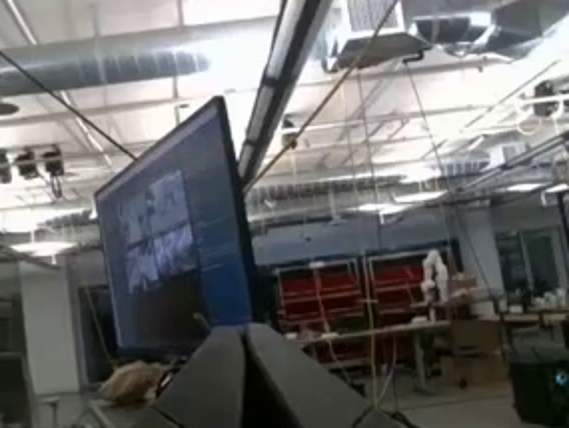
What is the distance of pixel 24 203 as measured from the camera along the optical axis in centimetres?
429.8

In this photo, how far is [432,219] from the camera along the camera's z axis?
4721 millimetres

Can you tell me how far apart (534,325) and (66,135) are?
10.553ft

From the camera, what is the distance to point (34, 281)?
416.5cm

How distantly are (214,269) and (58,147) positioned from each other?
149.73 inches

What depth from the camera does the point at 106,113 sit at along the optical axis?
13.575ft

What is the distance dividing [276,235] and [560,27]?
78.83 inches

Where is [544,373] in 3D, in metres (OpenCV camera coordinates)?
(1.428, 0.895, 3.840)

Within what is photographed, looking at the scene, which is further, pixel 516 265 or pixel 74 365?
pixel 516 265

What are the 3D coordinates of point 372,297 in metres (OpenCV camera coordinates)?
(0.561, 0.554, 4.409)

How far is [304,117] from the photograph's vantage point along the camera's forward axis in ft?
14.654

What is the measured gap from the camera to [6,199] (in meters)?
4.272

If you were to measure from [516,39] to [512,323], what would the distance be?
67.60 inches

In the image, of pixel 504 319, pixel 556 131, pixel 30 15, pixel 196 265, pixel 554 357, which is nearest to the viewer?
pixel 196 265

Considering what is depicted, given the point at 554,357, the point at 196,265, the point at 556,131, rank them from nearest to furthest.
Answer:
the point at 196,265 → the point at 554,357 → the point at 556,131

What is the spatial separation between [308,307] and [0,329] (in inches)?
79.93

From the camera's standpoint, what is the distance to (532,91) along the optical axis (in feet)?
15.119

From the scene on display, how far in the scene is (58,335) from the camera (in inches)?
161.20

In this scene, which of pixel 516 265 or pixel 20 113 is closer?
pixel 20 113

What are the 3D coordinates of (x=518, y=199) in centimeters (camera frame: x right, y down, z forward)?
(160.6, -9.6, 485.4)

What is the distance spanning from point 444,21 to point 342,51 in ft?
1.699

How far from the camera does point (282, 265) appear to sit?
436.5 centimetres

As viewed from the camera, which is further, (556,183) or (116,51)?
(556,183)
